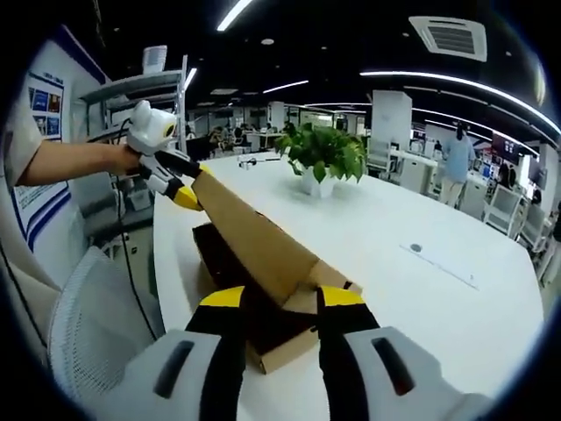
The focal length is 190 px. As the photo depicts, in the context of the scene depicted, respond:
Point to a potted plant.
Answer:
(324, 154)

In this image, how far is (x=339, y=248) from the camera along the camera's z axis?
1.442ft

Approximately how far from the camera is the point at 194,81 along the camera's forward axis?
4.018m

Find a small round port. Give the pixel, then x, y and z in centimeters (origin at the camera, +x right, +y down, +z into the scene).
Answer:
(415, 248), at (37.7, 11.7, 41.3)

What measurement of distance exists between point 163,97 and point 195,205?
11.452 feet

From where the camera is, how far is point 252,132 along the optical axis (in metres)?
6.108

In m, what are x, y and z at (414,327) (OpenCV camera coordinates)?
(0.234, 0.212, 0.209)

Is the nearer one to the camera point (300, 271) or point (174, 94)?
point (300, 271)

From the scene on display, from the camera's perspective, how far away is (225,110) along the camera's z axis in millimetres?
5853

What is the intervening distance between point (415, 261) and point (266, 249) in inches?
17.12

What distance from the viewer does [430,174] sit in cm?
236.8

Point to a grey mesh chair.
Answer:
(95, 316)

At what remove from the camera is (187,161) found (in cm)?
30.7

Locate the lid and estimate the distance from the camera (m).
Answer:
(253,241), 0.148 m

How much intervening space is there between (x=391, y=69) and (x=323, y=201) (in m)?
4.089

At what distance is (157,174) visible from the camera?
225 mm

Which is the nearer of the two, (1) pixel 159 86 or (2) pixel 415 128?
(1) pixel 159 86

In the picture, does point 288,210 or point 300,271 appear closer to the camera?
point 300,271

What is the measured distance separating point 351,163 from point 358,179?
0.075 m

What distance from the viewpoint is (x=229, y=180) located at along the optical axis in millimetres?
964

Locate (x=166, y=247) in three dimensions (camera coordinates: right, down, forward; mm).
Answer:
(-312, 110, 422)
